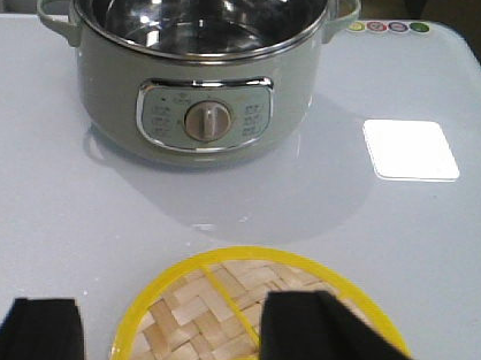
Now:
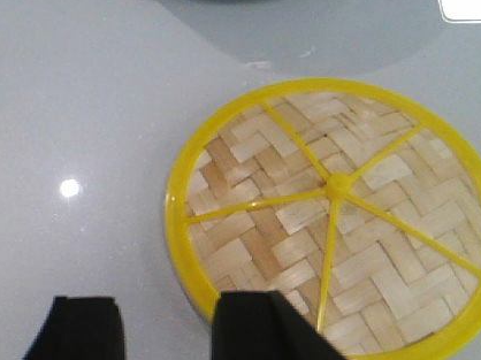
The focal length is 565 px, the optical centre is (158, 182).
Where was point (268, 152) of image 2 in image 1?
[206, 316]
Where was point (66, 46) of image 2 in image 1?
[24, 205]
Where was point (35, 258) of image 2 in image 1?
out of view
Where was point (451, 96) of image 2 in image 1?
[369, 267]
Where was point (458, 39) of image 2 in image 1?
[373, 216]
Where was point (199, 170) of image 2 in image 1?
[142, 332]
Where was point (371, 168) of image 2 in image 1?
hidden
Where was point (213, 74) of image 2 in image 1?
[159, 236]
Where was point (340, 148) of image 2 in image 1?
hidden
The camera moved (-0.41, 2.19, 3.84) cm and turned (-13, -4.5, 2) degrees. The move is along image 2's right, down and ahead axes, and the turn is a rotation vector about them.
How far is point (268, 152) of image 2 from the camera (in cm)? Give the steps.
Same point in image 1: (206, 316)
Lens distortion: small
Corrected for the turn = (206, 316) rotated by (13, 4.5, -2) degrees = (252, 184)
Shift in y = 184 - 152 = 32 px
Pixels from centre = 184 - 182 = 2 px
Depth = (focal length * move down - pixels from centre * move ahead) / shift = (565 * 2.19 - 2 * 3.84) / 32 = (1237.35 - 7.68) / 32 = 1229.67 / 32 = 38.4 cm
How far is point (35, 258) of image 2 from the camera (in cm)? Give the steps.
Same point in image 1: out of view, so can't triangulate
Depth: about 39.6 cm
